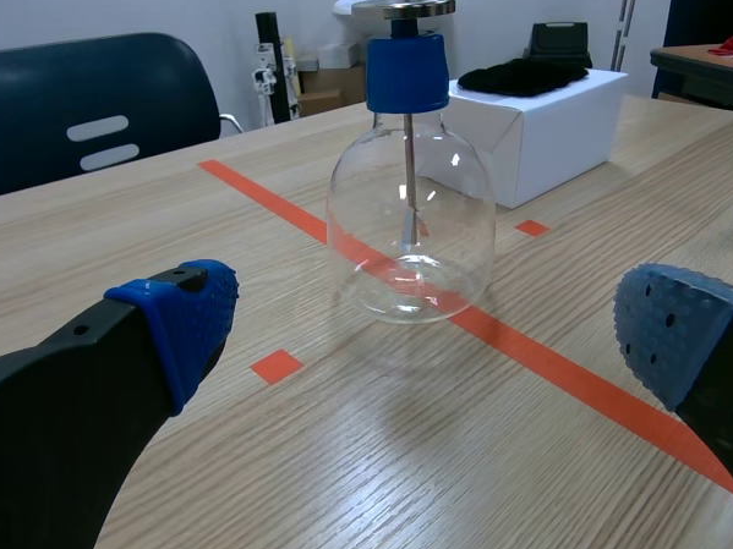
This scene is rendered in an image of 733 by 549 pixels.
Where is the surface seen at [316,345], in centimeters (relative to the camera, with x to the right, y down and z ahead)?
(-2.7, 3.8, 25.7)

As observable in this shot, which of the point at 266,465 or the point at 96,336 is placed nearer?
the point at 96,336

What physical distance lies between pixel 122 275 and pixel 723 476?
34.7cm

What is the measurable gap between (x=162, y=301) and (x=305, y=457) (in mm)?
132

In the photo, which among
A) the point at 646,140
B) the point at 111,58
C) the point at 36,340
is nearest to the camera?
the point at 36,340

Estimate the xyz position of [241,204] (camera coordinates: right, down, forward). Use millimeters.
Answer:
(-107, -60, 418)

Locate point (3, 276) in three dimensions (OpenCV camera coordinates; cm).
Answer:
(-25.1, 0.2, 33.6)

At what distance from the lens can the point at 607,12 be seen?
2.277m

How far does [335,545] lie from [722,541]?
0.133 metres

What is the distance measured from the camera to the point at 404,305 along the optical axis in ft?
0.810

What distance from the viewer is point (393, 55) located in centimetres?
21.4

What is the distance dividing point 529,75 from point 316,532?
14.95 inches

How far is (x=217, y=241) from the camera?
14.30 inches

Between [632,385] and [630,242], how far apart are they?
146mm

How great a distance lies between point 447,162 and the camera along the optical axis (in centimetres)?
23.1

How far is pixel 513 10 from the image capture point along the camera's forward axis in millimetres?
2450

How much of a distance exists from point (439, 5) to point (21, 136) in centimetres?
85.6

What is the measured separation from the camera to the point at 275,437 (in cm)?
20.7

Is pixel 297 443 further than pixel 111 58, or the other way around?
pixel 111 58

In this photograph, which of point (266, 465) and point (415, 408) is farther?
point (415, 408)

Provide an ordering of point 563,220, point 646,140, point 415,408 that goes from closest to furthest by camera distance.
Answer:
point 415,408 → point 563,220 → point 646,140

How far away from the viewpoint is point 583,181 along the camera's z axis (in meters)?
0.421

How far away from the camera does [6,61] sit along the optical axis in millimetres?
797
